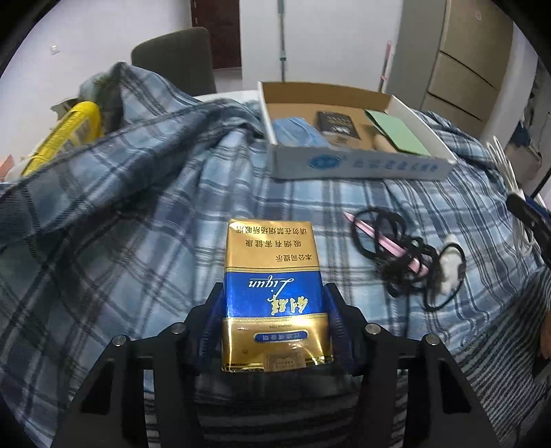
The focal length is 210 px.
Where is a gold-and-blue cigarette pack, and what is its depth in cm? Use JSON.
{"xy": [276, 324], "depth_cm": 9.6}
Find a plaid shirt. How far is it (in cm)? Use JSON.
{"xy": [113, 237], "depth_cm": 14.2}
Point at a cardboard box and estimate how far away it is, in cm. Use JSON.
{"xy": [282, 100], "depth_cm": 28.4}
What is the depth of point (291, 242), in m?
0.122
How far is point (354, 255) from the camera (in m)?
0.156
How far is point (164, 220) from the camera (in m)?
0.142
